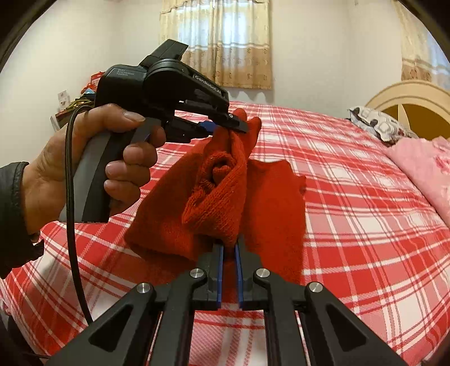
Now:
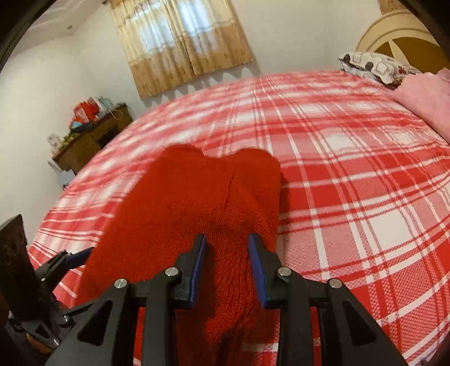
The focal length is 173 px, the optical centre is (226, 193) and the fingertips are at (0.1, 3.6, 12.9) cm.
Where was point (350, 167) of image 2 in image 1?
[346, 189]
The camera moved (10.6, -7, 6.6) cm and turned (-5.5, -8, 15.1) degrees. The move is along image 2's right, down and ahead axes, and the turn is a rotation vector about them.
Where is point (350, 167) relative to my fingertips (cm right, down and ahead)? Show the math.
In image 1: (346, 189)
Lens distortion: too large to triangulate
Estimated depth ≈ 18.9 cm
Right of the camera ≈ 16.8 cm
Down from the camera ≈ -3.5 cm
Offset = (right, down, depth) − fingertips = (16.8, -3.5, 18.9) − (0.1, 3.6, 12.9) = (16.7, -7.1, 6.0) cm
Between the fingers? no
